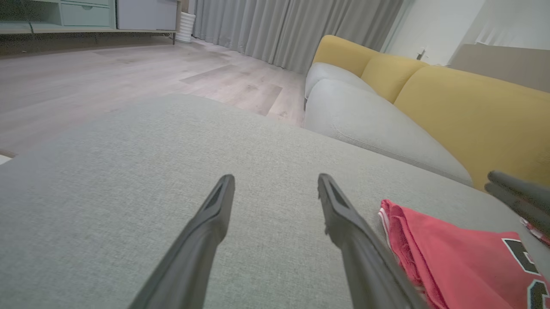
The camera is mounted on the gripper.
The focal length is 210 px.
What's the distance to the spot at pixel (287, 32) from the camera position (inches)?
Around 131.6 in.
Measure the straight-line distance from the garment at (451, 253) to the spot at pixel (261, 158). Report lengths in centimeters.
Around 25.6 cm.
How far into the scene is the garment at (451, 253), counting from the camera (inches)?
Around 8.4 in.
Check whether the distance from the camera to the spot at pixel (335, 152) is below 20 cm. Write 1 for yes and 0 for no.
0
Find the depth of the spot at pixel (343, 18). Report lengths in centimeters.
Around 314.8 cm.
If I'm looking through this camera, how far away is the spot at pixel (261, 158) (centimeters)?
Around 32.1 cm.
